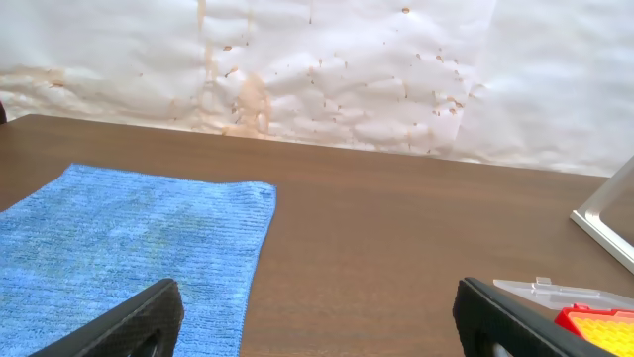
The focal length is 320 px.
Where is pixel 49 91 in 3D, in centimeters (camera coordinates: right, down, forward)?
(-48.1, -16.2, 58.7)

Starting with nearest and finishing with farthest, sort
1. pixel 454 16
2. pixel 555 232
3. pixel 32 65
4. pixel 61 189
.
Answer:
pixel 61 189 → pixel 555 232 → pixel 454 16 → pixel 32 65

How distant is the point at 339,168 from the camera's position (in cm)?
54.7

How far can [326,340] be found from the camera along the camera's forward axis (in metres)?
0.27

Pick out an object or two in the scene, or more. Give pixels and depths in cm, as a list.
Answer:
- cloth (130, 238): 34.2 cm

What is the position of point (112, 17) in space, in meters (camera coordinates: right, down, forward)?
(-0.328, -0.270, 0.529)

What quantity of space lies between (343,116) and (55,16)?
51.3 centimetres

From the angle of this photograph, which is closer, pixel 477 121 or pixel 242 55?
pixel 242 55

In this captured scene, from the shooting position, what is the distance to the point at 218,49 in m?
0.55

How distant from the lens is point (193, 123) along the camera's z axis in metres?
0.61

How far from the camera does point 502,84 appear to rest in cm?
56.4

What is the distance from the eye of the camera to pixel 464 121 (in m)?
0.59

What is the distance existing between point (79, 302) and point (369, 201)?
35.0 cm

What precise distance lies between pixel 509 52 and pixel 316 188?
0.41m

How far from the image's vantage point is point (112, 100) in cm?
59.1

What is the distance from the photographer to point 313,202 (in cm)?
44.7

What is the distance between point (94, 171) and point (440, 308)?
46.9 cm

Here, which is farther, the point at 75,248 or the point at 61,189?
the point at 61,189
